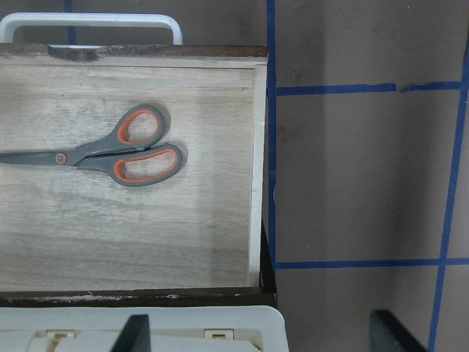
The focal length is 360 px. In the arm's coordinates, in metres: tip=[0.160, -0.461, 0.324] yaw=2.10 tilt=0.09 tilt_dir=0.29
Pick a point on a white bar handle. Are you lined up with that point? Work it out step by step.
White bar handle: pixel (13, 21)
Spot straight below the gripper: (248, 214)
Offset right in the picture: about -0.206 m
Offset up in the picture: about 0.176 m
Picture right, in the arm's axes = (cos(yaw), sin(yaw)) = (cos(2.10), sin(2.10)) = (-0.505, 0.863)
Picture up, in the arm's axes = (-sin(yaw), cos(yaw)) = (-0.863, -0.505)
Move = offset right * picture right + offset up * picture up = -0.206 * (-0.505, 0.863) + 0.176 * (-0.863, -0.505) = (-0.048, -0.267) m
Goal = tip + move = (0.160, -0.461) + (-0.048, -0.267) = (0.112, -0.728) m
Length of the move = sqrt((-0.048)^2 + (-0.267)^2) = 0.271 m
Lined up (within 0.02 m)? 0.271 >= 0.02, so no
